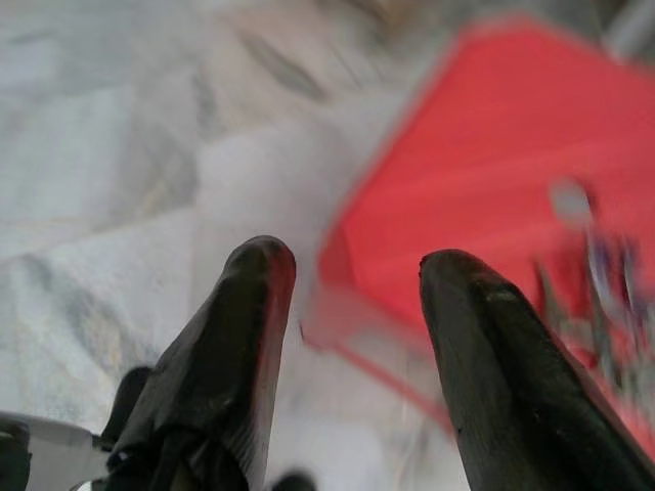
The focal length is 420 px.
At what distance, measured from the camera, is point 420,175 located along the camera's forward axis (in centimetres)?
28.9

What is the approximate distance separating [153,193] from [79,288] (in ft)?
0.694

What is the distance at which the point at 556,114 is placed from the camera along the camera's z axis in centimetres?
30.0

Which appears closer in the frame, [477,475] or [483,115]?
[477,475]

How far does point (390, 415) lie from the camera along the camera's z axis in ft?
2.107

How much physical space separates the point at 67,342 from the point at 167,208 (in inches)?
11.10

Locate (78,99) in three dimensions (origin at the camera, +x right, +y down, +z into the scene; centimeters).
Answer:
(-52.4, -29.7, 86.8)

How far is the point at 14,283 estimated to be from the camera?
2.418 ft

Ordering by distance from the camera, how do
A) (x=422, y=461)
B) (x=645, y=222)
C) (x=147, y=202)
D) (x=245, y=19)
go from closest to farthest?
(x=645, y=222), (x=422, y=461), (x=147, y=202), (x=245, y=19)

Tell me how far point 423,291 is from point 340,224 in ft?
0.620

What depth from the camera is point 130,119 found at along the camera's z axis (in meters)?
0.844

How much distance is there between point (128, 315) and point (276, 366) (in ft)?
2.340

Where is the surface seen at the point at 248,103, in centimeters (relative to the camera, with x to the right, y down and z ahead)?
(-16.1, -27.9, 84.1)

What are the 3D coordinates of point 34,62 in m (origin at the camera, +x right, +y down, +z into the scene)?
(-0.638, -0.388, 0.899)

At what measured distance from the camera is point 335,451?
631 millimetres

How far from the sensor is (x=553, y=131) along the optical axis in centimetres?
29.5

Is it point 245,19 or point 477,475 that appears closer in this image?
point 477,475

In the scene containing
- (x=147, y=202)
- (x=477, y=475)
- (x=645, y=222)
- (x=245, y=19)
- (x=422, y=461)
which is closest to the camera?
(x=477, y=475)

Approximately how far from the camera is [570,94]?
305mm

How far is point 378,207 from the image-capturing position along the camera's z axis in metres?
0.283

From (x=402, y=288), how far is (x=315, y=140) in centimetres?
59.8

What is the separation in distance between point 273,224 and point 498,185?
51.3cm

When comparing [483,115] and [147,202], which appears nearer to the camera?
[483,115]
